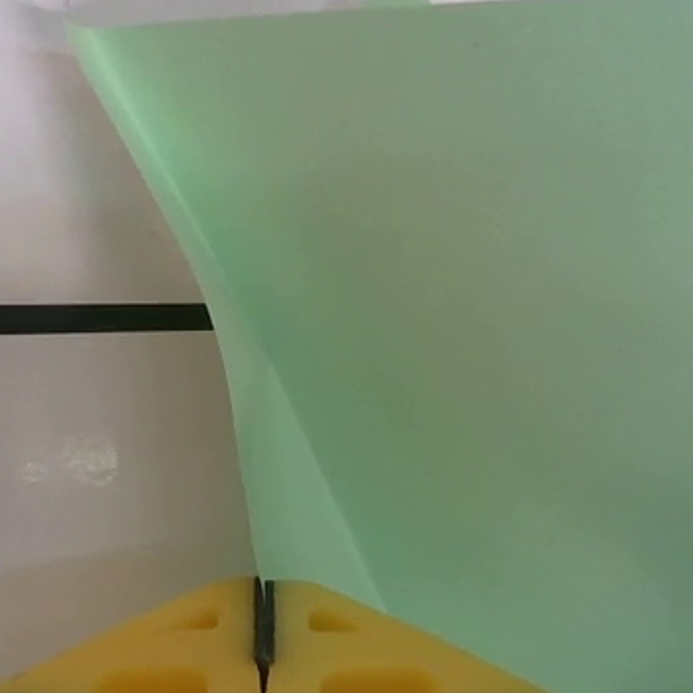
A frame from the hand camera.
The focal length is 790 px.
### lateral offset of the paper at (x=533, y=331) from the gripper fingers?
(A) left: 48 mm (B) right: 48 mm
(B)

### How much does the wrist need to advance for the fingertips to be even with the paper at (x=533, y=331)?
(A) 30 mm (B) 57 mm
(B)

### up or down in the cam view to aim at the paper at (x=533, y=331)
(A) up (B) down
(A)

